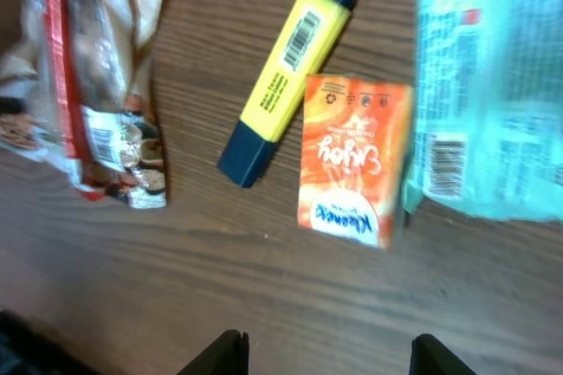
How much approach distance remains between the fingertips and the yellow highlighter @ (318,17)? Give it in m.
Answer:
0.127 m.
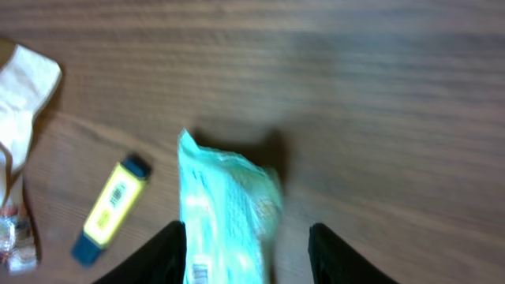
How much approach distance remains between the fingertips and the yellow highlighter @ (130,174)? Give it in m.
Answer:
0.098 m.
